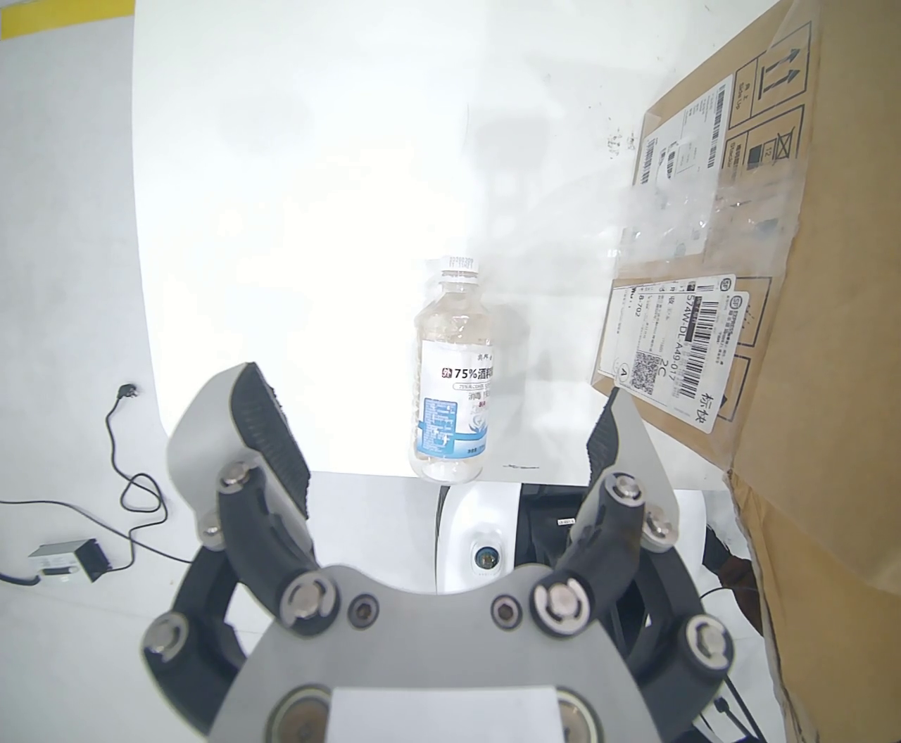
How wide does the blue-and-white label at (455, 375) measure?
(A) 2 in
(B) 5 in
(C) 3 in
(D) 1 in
A
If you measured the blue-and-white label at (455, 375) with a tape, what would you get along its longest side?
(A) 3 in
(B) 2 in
A
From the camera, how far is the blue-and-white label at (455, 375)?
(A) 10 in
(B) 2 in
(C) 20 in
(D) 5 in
A
